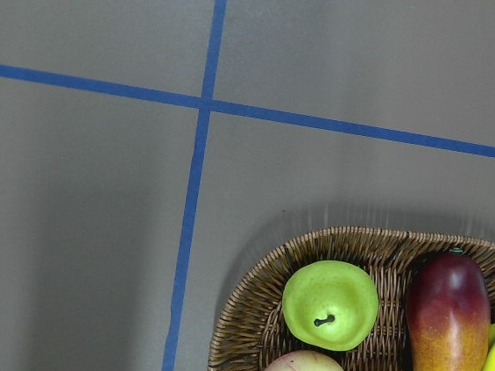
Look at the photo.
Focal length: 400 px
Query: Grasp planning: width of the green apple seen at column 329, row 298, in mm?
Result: 73 millimeters
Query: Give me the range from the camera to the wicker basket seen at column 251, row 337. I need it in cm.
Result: 34.3 centimeters
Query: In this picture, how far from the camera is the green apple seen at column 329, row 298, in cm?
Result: 28.7 centimeters
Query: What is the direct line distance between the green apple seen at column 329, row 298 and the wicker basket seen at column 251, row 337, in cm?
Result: 9.3 centimeters
